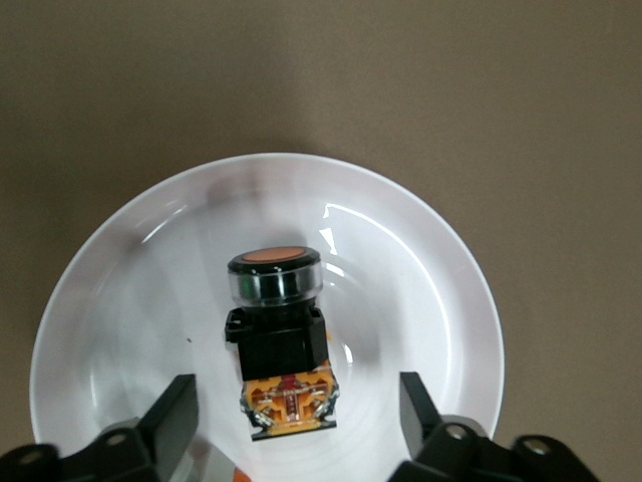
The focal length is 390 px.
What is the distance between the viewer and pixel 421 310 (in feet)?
0.559

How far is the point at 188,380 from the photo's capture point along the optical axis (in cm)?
14.4

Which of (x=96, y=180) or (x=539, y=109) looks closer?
(x=96, y=180)

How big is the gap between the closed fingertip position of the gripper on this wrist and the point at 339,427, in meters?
0.031

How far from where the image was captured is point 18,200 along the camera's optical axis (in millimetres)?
149

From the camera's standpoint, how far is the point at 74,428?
0.498 ft

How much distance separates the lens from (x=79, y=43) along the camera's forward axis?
0.145m

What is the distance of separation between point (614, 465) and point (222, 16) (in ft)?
0.927

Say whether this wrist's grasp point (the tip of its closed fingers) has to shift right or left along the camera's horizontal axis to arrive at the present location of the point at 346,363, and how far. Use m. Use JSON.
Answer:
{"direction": "right", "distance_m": 0.021}

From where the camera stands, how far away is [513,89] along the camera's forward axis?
17.0 cm

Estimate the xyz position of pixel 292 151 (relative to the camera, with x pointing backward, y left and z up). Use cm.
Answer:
(-16.1, 1.3, 3.8)

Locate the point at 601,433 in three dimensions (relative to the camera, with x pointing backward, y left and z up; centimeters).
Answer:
(-19.6, -14.2, -9.7)

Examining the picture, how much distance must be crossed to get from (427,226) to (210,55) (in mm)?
110

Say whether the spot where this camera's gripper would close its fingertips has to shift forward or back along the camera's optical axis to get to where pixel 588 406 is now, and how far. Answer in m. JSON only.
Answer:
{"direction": "forward", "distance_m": 0.029}

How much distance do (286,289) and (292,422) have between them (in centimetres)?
5.0

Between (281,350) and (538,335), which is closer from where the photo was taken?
(281,350)

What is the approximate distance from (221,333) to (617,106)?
0.205 metres

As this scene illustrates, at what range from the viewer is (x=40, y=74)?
0.145 metres

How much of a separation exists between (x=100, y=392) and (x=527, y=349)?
0.191 meters

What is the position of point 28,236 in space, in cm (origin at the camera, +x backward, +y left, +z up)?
(-15.0, 11.5, 0.2)

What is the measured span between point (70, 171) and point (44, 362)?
7.3 cm

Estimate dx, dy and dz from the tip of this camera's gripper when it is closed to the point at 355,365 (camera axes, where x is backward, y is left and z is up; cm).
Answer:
(-0.7, -2.5, 0.6)

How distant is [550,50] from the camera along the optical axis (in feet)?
0.557

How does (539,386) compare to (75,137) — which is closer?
(75,137)

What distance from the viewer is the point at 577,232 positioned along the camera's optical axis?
0.182m
